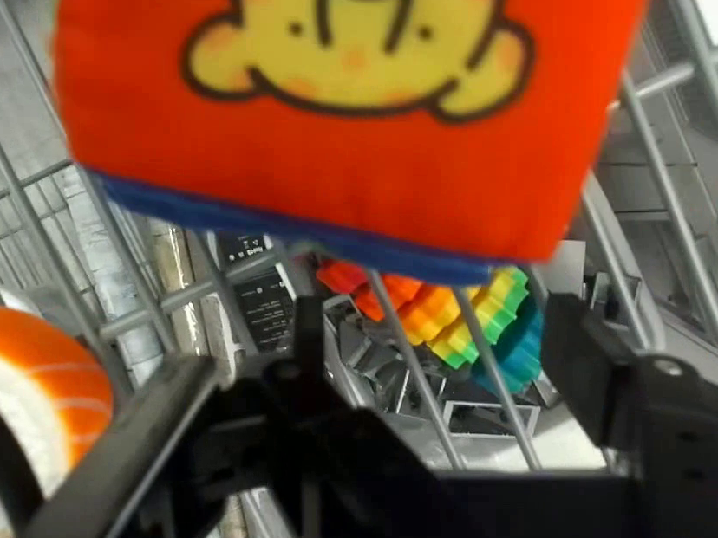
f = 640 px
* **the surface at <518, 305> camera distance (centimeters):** 57
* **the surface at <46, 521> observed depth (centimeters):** 8
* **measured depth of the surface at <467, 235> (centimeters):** 8
